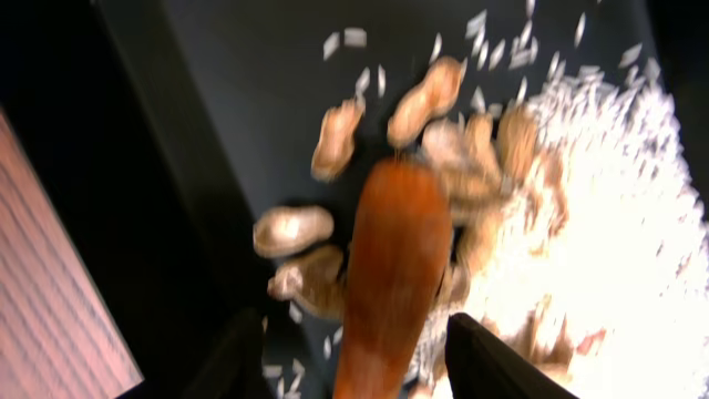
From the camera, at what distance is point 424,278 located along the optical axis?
0.10m

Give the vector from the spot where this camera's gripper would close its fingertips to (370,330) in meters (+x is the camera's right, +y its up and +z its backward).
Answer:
(0.005, -0.003, -0.007)

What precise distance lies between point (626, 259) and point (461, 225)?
0.211 feet

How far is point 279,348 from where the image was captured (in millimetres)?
129

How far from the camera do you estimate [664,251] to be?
0.13 metres

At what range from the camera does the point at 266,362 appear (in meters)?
0.13

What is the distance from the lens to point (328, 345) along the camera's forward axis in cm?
13.0

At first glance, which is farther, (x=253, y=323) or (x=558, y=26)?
(x=558, y=26)

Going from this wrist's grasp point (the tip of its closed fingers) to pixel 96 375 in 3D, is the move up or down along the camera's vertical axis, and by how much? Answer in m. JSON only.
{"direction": "down", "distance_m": 0.031}

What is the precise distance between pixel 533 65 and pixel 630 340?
0.11 metres

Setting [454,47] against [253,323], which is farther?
[454,47]

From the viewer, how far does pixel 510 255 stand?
0.412ft

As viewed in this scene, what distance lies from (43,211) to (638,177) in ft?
0.68

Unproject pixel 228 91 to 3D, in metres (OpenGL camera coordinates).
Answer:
(-0.042, 0.036, -0.120)

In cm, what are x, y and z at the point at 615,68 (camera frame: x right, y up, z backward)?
(8.9, 4.5, -12.2)

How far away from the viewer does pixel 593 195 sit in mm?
126

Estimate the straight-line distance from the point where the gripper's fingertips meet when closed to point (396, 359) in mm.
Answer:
20

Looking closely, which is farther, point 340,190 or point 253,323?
point 340,190

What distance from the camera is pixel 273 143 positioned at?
0.12 metres

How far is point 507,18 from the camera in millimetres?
119

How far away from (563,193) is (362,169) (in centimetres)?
7.0

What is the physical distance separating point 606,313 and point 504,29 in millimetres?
107

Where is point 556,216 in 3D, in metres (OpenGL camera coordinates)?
(0.070, -0.006, -0.125)

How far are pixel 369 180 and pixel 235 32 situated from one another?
0.07 metres

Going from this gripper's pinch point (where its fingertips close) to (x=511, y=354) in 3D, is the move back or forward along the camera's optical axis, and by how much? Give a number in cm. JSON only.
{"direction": "back", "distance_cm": 2.5}
